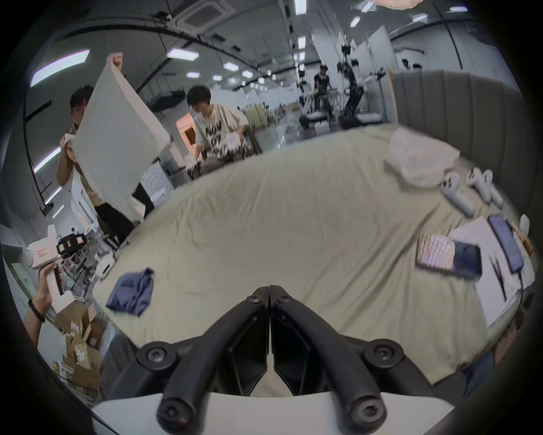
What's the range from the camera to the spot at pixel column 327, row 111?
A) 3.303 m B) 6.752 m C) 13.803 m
A
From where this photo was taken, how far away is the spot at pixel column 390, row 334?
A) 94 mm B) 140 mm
B
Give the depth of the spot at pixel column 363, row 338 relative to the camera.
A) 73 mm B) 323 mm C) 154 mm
C
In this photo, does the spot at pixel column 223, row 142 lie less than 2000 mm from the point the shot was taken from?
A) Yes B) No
A
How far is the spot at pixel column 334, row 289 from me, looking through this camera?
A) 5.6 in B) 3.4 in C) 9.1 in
C
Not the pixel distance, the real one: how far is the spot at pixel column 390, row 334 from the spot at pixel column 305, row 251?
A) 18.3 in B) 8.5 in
B
